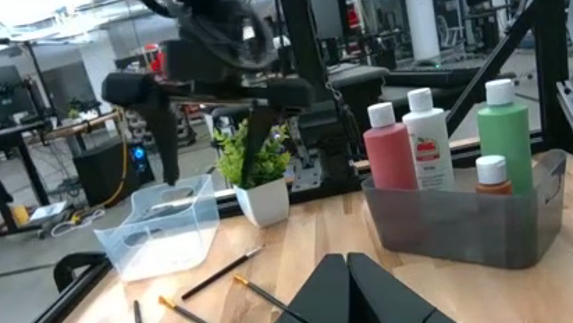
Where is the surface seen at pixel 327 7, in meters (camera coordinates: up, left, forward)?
(0.323, -0.088, 0.971)

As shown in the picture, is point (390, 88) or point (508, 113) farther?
point (390, 88)

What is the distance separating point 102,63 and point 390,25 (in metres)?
2.985

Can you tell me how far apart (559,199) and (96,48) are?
5.093 m

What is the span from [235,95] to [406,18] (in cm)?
425.2

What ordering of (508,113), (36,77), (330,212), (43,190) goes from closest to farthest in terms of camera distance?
(508,113)
(330,212)
(43,190)
(36,77)

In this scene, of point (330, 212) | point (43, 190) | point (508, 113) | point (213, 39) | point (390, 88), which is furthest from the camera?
point (43, 190)

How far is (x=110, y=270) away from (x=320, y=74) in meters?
0.439

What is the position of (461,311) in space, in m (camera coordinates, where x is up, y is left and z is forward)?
(-0.131, -0.154, 0.381)

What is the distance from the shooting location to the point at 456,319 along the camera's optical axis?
14.64 inches

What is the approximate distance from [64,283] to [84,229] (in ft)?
11.132

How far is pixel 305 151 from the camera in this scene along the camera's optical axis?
0.775 metres

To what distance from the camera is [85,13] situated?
4.786m

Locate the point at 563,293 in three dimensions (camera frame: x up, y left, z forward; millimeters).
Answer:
(-113, -240, 370)

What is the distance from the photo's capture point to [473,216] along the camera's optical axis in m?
0.432

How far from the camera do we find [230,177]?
27.11 inches

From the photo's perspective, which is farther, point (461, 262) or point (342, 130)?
point (342, 130)

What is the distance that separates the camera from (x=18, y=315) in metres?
2.531

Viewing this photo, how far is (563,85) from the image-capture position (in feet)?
2.307

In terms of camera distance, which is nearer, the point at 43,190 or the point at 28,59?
the point at 43,190

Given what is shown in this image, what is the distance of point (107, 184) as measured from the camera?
4.003 metres

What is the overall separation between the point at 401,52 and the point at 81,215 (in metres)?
3.229

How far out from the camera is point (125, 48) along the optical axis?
15.966 feet
